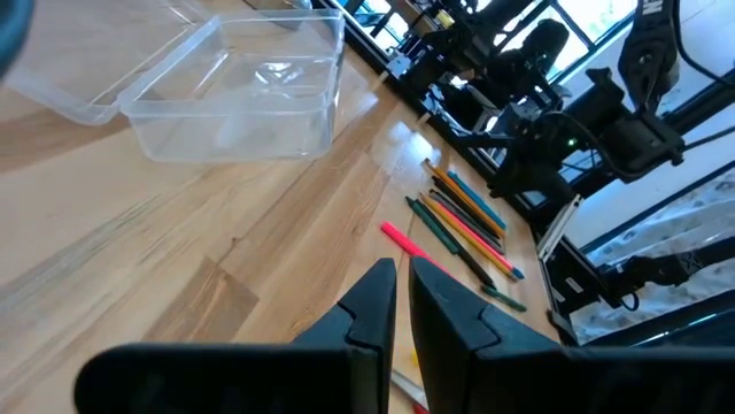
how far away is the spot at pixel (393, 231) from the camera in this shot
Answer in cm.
36.6
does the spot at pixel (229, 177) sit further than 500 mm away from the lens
no
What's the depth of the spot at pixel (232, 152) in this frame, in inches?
9.3
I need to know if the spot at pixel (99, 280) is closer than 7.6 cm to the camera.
no
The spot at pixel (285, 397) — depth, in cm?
3.6
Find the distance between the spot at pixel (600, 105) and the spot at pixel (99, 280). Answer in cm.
54.4
